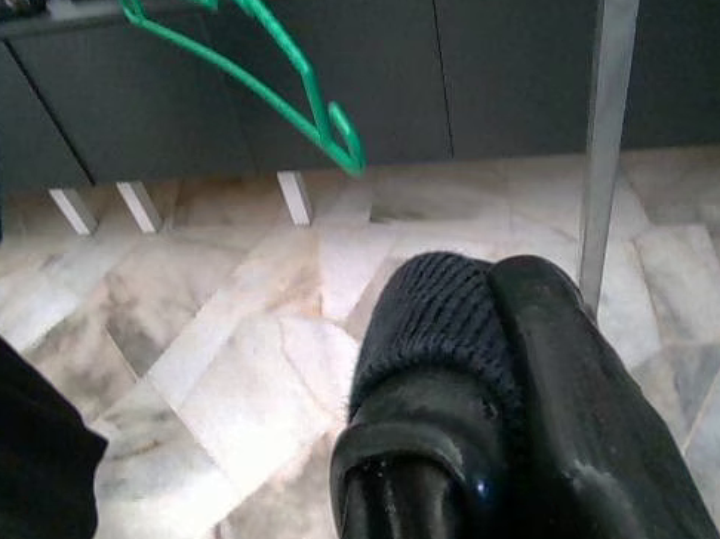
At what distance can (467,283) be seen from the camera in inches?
2.94

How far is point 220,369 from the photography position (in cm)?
112.2

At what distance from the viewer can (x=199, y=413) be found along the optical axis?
1060 millimetres

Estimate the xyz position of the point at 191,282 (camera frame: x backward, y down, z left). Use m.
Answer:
(-1.323, 0.027, 0.364)

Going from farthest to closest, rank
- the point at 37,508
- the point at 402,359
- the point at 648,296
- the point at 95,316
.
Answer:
1. the point at 95,316
2. the point at 648,296
3. the point at 37,508
4. the point at 402,359

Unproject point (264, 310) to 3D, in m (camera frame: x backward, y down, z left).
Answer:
(-1.209, 0.080, 0.188)

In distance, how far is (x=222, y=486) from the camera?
0.951 metres

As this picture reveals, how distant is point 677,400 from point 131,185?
1.168 m

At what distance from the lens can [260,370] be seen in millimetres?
1097

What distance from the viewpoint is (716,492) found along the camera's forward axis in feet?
2.576

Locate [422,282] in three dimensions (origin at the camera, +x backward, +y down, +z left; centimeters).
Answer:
(-7.7, 0.2, -0.8)

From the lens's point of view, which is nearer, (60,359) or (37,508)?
(37,508)

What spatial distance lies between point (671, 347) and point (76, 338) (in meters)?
1.133

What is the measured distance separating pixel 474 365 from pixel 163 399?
3.676 feet

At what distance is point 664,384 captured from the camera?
0.902 m

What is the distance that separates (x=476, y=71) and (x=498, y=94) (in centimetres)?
5.2

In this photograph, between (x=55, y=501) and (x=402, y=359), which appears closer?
(x=402, y=359)

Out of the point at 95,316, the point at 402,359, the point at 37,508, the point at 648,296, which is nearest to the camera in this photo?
the point at 402,359

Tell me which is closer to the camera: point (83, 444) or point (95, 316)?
point (83, 444)

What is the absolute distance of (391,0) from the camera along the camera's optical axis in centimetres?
87.0

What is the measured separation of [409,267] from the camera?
0.277 feet

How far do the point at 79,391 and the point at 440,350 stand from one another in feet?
4.070

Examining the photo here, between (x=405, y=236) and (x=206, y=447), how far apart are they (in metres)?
0.572
